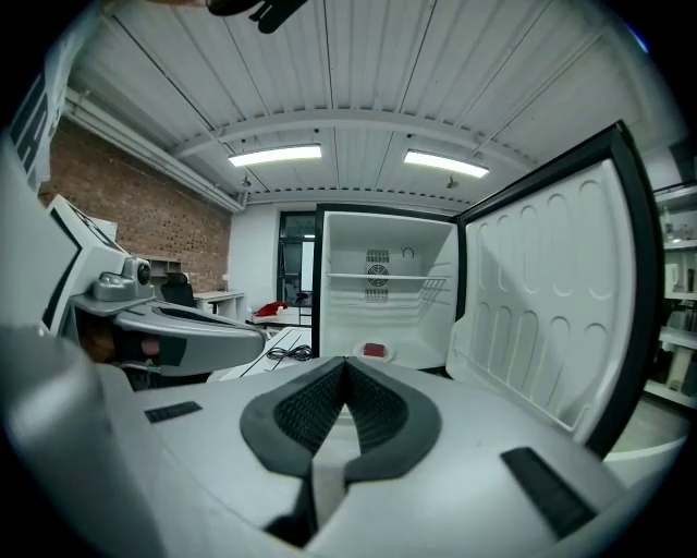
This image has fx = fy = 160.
distance from camera to the spot at (346, 182) ... 2.9 m
the spot at (350, 316) distance from the spot at (346, 182) ... 3.1 m
farther object (the spot at (350, 316) | the spot at (485, 184)) ... The spot at (485, 184)
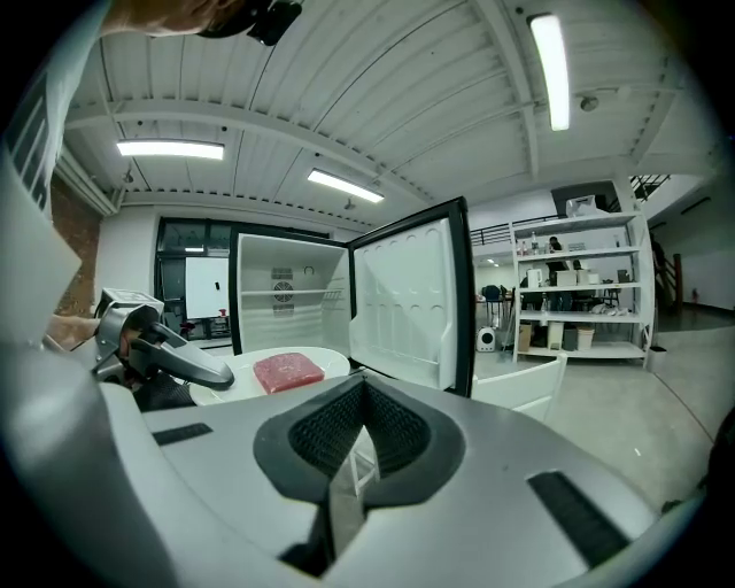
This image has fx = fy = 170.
distance from camera to the spot at (407, 200) ... 3.2 m
the spot at (489, 295) distance from the spot at (327, 221) ... 4.2 m
farther object (the spot at (489, 295) | the spot at (400, 140)) ... The spot at (489, 295)
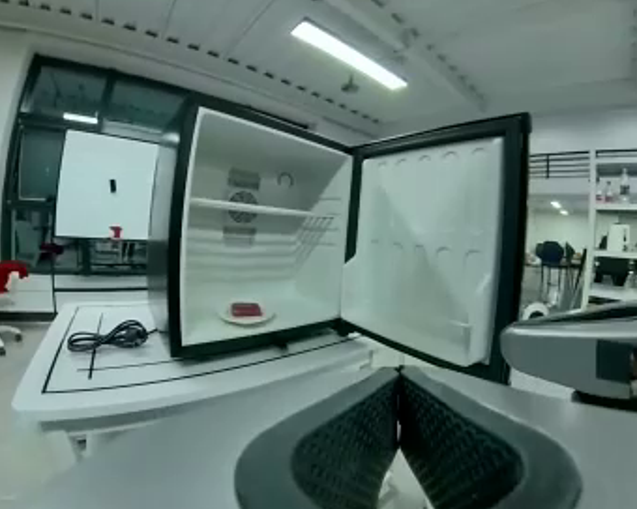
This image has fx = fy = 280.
distance from camera to the spot at (178, 317) ... 0.5 m
the spot at (178, 317) distance from the spot at (600, 128) ... 4.4 m
farther object (the spot at (208, 101) | the spot at (276, 73)) ... The spot at (276, 73)
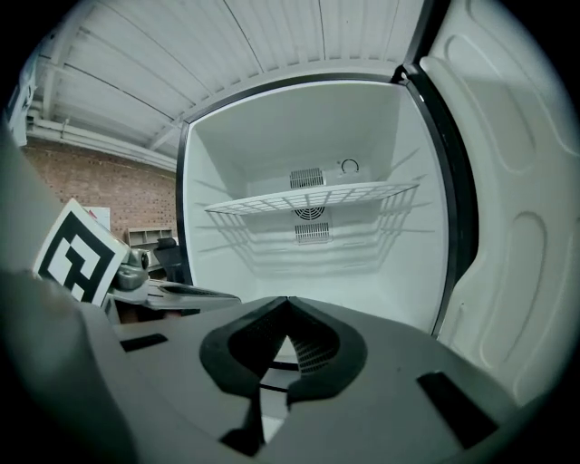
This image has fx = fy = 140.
distance from camera to the spot at (320, 116) ... 0.2 m
the spot at (320, 116) distance from the spot at (372, 120) ... 0.1 m
farther object (the spot at (372, 120) | the spot at (244, 319)) ... The spot at (372, 120)
